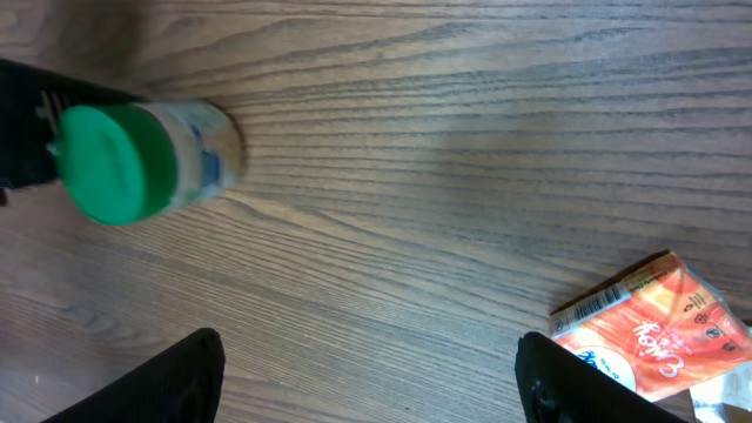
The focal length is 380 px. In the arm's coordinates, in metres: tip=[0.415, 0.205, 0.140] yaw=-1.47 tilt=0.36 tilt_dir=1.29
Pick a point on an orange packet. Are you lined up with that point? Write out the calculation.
Orange packet: pixel (652, 329)
Going straight down, the gripper lands at: (456, 202)
Offset right in the picture ~ 0.102 m
Offset up in the picture ~ -0.047 m
Picture right, in the arm's axes = (cos(yaw), sin(yaw)) = (cos(-1.47), sin(-1.47)) = (0.101, -0.995)
Picture up, in the arm's axes = (-sin(yaw), cos(yaw)) = (0.995, 0.101)
Move = offset right * picture right + offset up * picture up = 0.102 * (0.101, -0.995) + (-0.047) * (0.995, 0.101) = (-0.036, -0.106) m
Target = tip + move = (0.415, 0.205) + (-0.036, -0.106) = (0.379, 0.099) m
Length of the move = sqrt((-0.036)**2 + (-0.106)**2) = 0.112 m
Lined up (within 0.02 m)? 0.112 >= 0.02, so no
